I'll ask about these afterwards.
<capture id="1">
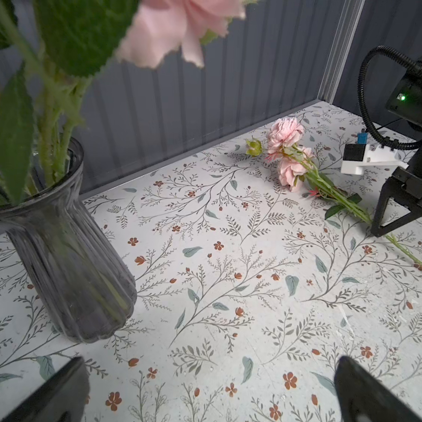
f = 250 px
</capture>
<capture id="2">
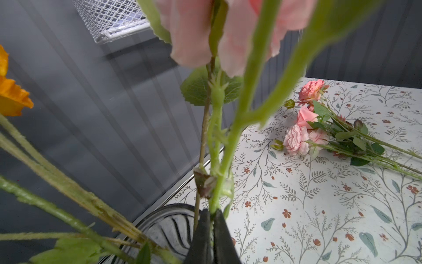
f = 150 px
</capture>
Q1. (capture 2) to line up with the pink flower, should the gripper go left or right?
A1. right

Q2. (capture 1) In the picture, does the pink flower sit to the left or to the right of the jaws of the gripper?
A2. right

